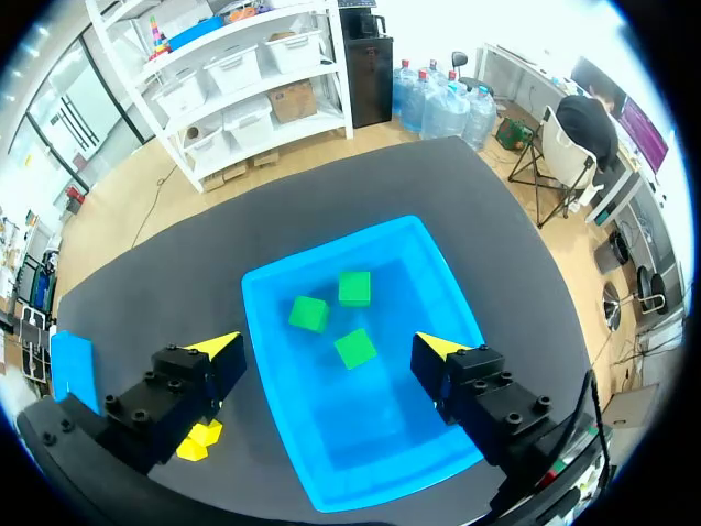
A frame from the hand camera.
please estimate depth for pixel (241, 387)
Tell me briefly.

Pixel (241, 387) sits about 21.4 cm away.

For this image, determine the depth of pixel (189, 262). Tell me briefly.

Depth: 28.3 cm.

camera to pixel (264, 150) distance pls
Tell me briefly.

Roughly 126.2 cm from the viewpoint.

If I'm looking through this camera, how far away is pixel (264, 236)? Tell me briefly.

Approximately 29.1 cm.

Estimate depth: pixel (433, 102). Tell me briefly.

It's 104.3 cm away.

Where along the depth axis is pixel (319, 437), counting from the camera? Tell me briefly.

It's 18.5 cm away.

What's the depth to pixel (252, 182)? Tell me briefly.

About 134.5 cm from the camera.

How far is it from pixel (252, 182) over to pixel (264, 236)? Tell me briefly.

Around 127.0 cm.

